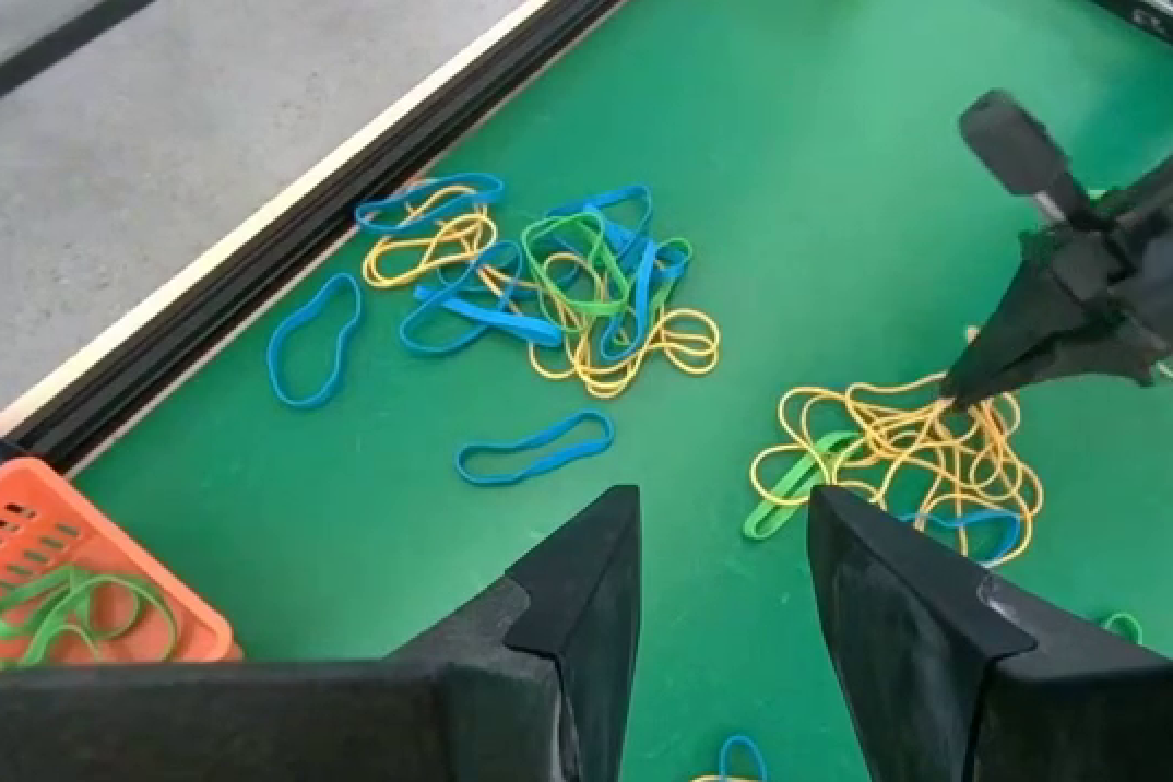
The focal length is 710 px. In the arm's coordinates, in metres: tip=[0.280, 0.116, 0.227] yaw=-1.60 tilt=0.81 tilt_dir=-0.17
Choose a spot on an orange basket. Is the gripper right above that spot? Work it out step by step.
Orange basket: pixel (29, 525)
Where the gripper would land: (610, 662)
Offset right in the image ≈ -0.233 m
Offset up in the image ≈ 0.043 m
Image right, in the arm's axes = (cos(yaw), sin(yaw)) = (cos(-1.60), sin(-1.60)) = (-0.029, -1.000)
Image up, in the arm's axes = (-sin(yaw), cos(yaw)) = (1.000, -0.029)
Move = offset right × image right + offset up × image up = -0.233 × (-0.029, -1.000) + 0.043 × (1.000, -0.029) = (0.050, 0.232) m
Target = tip + move = (0.280, 0.116) + (0.050, 0.232) = (0.330, 0.348) m
Length of the move = √(0.050² + 0.232²) = 0.237 m
Lined up (within 0.02 m)? 0.237 ≥ 0.02, so no
